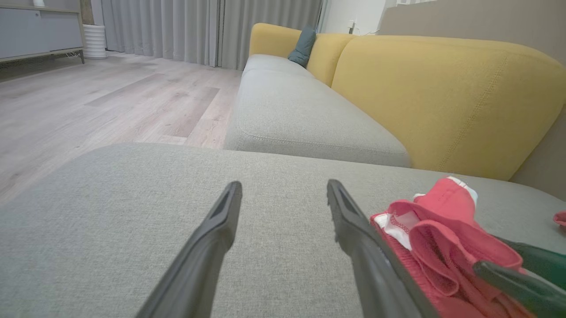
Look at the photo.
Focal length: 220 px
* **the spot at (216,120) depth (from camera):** 1.5 m
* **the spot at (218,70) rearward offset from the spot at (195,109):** 1.5 m
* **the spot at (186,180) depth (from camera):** 0.3 m
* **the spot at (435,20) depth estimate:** 1.1 m
